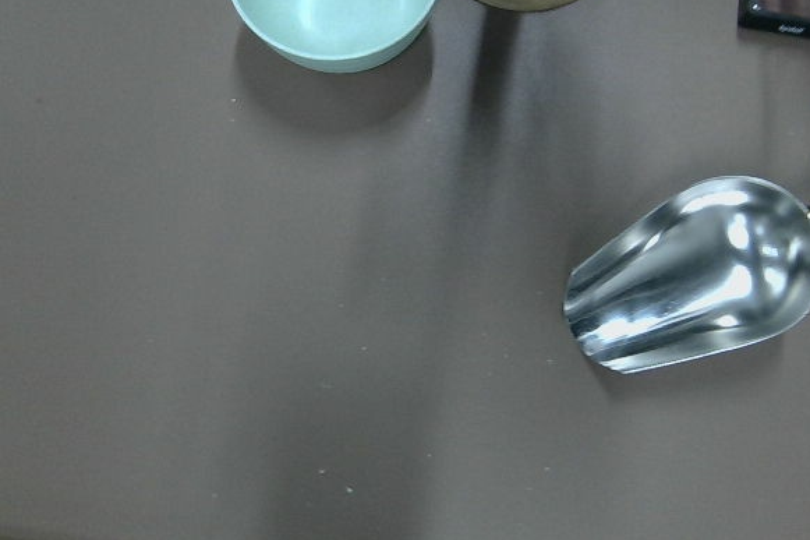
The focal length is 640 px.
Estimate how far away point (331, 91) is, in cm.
43.6
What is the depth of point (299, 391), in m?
0.393
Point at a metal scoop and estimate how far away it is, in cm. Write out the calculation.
Position in the image: (720, 270)
Edges: (711, 179), (754, 342)
Span in pixels = √((754 - 711)² + (342 - 179)²) = 169 px
True span ≈ 9.7 cm
Distance from the camera = focal length × true span / span in pixels = 640 × 9.7 / 169 = 36.7 cm
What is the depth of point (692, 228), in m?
0.375
